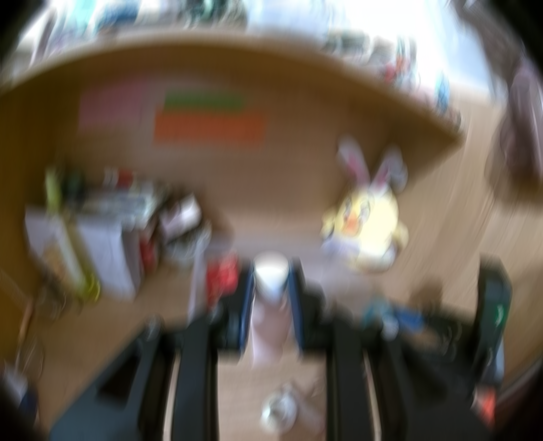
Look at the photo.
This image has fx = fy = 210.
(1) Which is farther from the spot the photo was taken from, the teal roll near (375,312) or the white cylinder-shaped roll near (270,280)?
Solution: the teal roll
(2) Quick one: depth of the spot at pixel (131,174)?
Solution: about 13.0 inches
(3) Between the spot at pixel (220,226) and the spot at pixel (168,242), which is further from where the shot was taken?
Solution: the spot at pixel (220,226)
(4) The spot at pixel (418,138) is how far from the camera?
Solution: about 13.9 inches
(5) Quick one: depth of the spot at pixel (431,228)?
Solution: about 13.4 inches
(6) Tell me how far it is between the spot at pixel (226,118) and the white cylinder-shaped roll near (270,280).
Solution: about 12.8 inches
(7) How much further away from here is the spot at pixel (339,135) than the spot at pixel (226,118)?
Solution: about 3.0 inches
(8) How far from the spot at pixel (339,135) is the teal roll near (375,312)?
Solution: about 14.3 inches
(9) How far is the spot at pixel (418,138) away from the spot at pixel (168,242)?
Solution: about 21.8 inches
